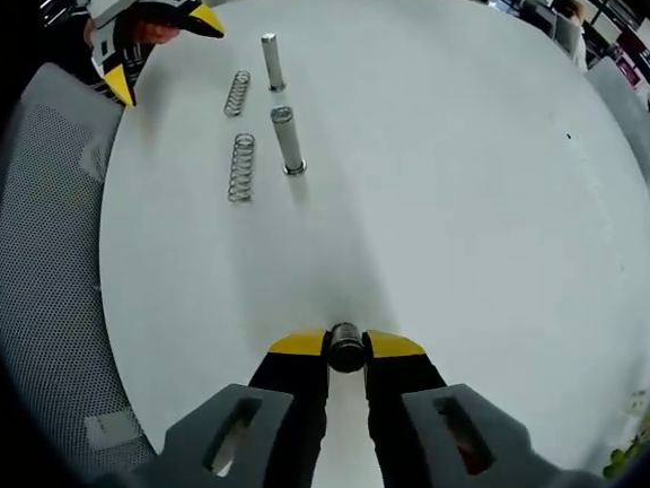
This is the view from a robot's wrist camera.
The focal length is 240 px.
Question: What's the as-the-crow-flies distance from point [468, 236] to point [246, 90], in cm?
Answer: 24.2 cm.

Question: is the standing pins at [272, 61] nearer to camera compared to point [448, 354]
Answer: No.

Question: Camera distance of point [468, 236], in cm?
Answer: 15.4 cm.

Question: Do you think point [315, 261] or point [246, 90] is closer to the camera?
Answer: Point [315, 261].

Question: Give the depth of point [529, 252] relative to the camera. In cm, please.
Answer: 15.1 cm.

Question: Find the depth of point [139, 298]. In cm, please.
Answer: 14.0 cm.

